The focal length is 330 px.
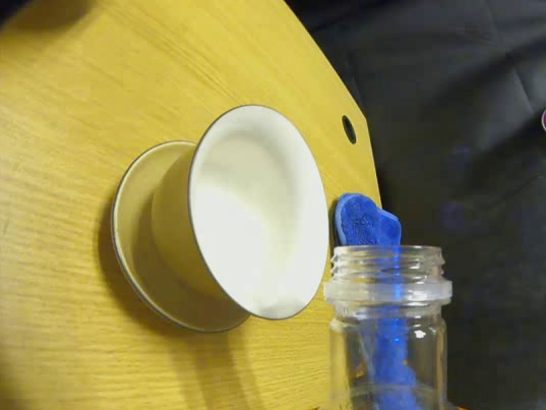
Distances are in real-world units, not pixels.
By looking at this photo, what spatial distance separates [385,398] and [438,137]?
1.826 feet

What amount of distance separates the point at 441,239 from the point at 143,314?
1.590 feet

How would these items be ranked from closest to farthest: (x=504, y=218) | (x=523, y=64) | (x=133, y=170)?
(x=133, y=170) → (x=504, y=218) → (x=523, y=64)

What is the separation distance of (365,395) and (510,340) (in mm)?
432

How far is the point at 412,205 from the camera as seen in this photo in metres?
0.54

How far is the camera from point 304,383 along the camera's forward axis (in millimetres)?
218

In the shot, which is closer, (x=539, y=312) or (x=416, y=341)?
(x=416, y=341)

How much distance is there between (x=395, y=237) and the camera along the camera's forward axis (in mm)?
434

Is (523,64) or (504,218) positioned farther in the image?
(523,64)

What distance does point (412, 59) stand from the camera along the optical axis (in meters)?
0.55

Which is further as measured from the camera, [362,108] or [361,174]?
[362,108]

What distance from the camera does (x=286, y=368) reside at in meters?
0.21

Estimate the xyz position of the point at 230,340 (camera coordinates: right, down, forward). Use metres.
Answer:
(-0.031, 0.089, 0.181)

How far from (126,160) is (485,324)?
0.50 meters

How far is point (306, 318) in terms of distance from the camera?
261 millimetres

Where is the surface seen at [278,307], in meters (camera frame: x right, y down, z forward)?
(0.001, 0.044, 0.120)

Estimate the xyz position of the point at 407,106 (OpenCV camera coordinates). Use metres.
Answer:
(0.235, -0.223, 0.560)

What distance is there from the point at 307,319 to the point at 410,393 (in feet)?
0.62

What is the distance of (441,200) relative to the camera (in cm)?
50.9

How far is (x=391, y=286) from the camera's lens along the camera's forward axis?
0.09 metres

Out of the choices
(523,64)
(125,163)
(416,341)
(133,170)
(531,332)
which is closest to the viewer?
(416,341)

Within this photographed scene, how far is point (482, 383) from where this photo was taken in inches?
13.29

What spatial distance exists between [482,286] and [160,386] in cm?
47.2
